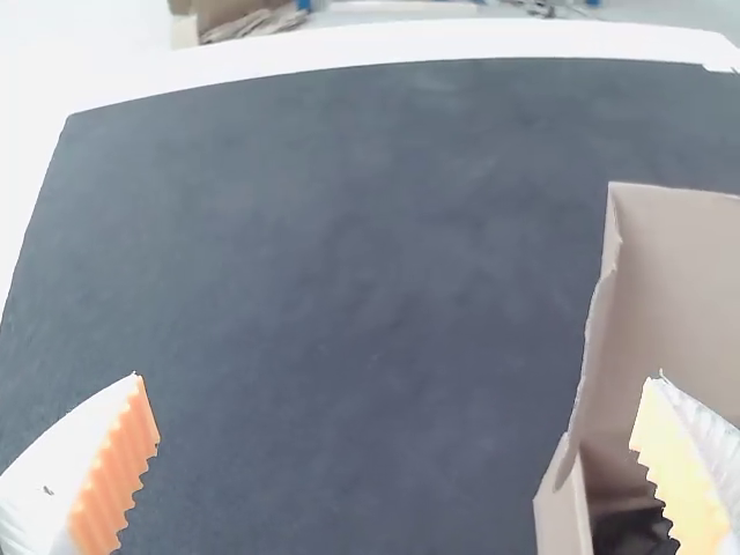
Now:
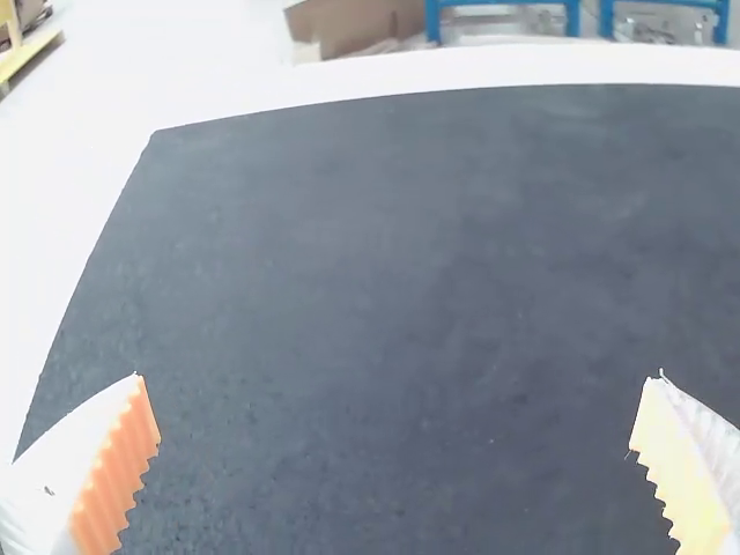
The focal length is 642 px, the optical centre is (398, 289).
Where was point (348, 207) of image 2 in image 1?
[246, 177]
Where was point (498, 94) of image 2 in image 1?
[371, 70]
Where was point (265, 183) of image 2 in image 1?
[172, 159]
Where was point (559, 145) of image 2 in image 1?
[425, 115]
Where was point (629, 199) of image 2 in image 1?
[488, 161]
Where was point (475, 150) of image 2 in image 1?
[352, 123]
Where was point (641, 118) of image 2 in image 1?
[500, 88]
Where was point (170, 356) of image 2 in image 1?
[110, 313]
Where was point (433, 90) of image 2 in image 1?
[312, 69]
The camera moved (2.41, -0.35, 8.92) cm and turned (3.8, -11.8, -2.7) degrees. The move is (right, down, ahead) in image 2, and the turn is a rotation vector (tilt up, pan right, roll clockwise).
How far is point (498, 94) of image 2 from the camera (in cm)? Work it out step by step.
Same point in image 1: (371, 70)
Lens distortion: too large to triangulate
Estimated depth ≈ 67.0 cm
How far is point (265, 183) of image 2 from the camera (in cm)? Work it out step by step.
Same point in image 1: (172, 159)
Lens distortion: too large to triangulate
Estimated depth ≈ 57.0 cm
